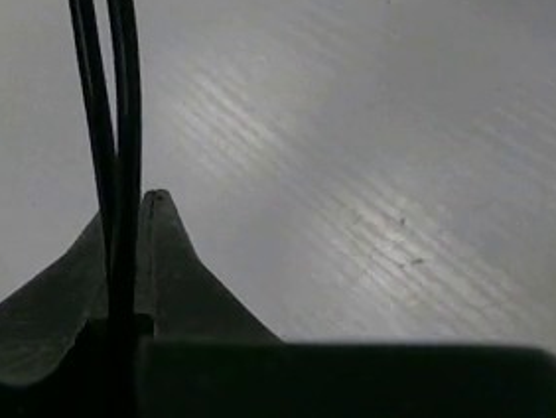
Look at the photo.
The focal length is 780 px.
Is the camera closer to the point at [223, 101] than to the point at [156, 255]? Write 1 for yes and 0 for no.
0

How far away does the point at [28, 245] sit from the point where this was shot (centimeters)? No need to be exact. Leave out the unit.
29

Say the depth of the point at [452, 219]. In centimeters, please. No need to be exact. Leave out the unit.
25

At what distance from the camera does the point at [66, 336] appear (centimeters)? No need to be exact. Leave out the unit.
8

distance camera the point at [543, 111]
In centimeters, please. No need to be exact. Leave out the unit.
26

